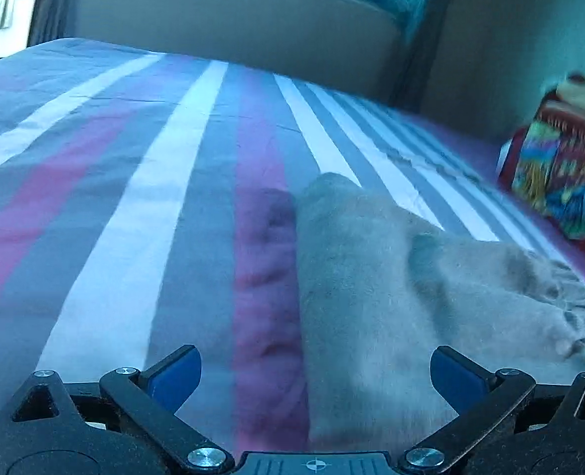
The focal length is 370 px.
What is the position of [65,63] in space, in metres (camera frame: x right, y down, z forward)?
(-0.553, -0.427, 0.704)

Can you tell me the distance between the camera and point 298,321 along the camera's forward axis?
221 millimetres

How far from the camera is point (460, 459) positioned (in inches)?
2.24

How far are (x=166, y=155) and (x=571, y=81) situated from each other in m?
1.015

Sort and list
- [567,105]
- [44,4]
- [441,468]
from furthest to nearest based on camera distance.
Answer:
[44,4] > [567,105] > [441,468]

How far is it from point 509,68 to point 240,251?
2.040 metres

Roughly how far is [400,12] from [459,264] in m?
2.106

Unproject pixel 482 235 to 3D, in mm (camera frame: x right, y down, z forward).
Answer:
(255, -5, 453)

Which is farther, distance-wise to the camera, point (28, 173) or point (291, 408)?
point (28, 173)

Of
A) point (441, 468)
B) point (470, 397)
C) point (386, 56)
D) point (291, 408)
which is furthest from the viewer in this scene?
point (386, 56)

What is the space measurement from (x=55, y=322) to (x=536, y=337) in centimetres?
29.3

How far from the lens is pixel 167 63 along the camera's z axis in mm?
909

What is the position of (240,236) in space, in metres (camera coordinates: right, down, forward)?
(-0.040, -0.001, 0.283)

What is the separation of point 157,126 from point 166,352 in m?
0.364

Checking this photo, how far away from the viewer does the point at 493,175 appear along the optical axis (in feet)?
2.894

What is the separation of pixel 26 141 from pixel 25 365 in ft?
1.010

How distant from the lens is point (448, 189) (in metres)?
0.589

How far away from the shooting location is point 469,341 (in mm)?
191

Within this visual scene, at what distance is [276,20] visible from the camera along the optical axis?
1.672m

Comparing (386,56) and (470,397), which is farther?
(386,56)

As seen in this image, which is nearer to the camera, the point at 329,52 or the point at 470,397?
the point at 470,397

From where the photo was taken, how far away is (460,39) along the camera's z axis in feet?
5.779

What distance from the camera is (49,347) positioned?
0.149m
